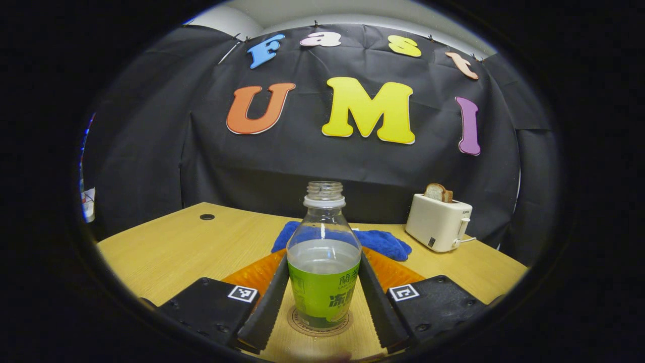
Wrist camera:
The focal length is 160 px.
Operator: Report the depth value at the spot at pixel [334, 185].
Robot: about 12.1 centimeters
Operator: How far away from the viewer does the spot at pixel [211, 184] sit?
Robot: about 57.1 centimeters
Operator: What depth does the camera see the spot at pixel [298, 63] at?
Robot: about 50.5 centimeters
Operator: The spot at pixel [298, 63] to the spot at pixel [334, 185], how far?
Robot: about 72.4 centimeters
